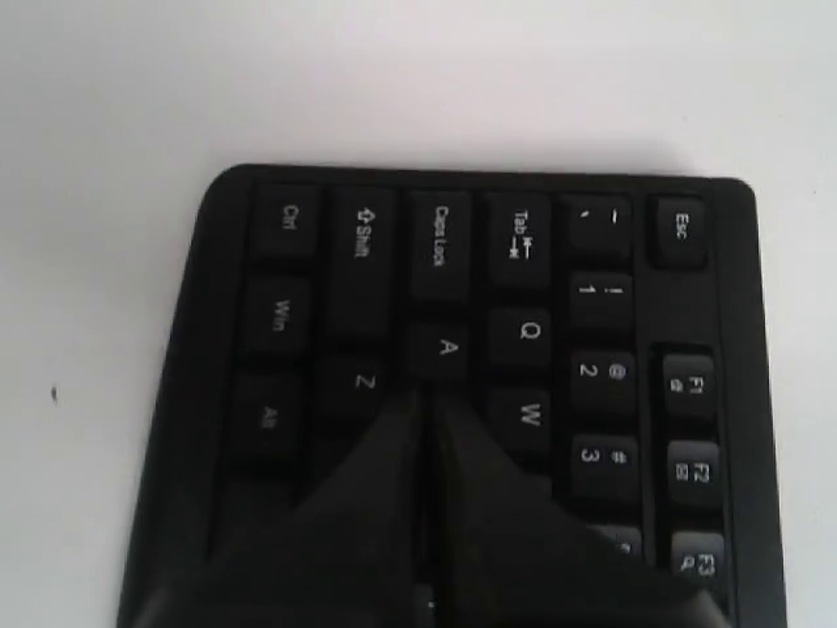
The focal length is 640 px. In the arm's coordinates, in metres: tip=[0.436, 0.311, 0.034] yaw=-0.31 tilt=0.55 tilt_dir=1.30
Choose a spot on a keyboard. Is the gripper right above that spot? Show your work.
Keyboard: at (589, 304)
Where the gripper would land: (424, 454)
Gap right in the image ≈ 0.037 m
Gap up in the image ≈ 0.036 m
Image right, in the arm's axes = (cos(yaw), sin(yaw)) = (cos(-0.31), sin(-0.31)) = (0.952, -0.305)
Image up, in the arm's axes = (-sin(yaw), cos(yaw)) = (0.305, 0.952)
Move = gap right · image right + gap up · image up = 0.037 · (0.952, -0.305) + 0.036 · (0.305, 0.952) = (0.046, 0.023) m
Goal = tip + move = (0.436, 0.311) + (0.046, 0.023) = (0.482, 0.334) m
Length of the move = √(0.046² + 0.023²) = 0.051 m
Lined up (within 0.02 m)? 0.051 ≥ 0.02, so no
